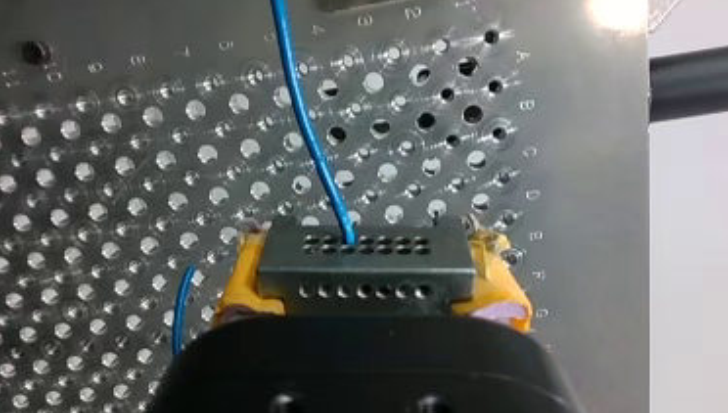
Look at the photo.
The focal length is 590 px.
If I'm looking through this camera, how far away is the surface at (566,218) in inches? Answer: 11.4 inches
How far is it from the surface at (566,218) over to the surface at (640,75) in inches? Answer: 2.8 inches
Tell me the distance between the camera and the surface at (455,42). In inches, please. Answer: 10.4 inches
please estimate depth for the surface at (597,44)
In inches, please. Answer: 10.4 inches
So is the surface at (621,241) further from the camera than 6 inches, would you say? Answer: yes
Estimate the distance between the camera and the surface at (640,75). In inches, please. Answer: 10.4 inches
